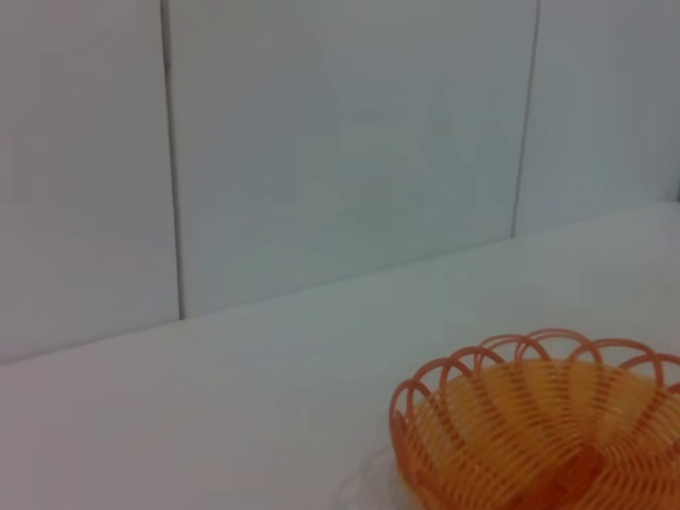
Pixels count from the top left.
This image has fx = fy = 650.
The spot at pixel [606, 480] and the spot at pixel [610, 491]: distance? [millimeters] Answer: 6
How much distance lies between the spot at pixel [20, 322] and the spot at pixel [83, 289], point to point? [millimeters] Answer: 42
Which is closer to where the photo was taken from, the spot at pixel [610, 491] or the spot at pixel [190, 177]? Answer: spot at pixel [610, 491]
Compared with the spot at pixel [667, 306], is the spot at pixel [83, 289] closer to the camera? Answer: yes
The spot at pixel [606, 480] is how far from the camera? [millimeters] Answer: 294
Judge whether the spot at pixel [20, 322] lies more than 190 mm away from the camera. Answer: yes
Check: the spot at pixel [418, 296] nearer than 1300 mm to camera? Answer: yes
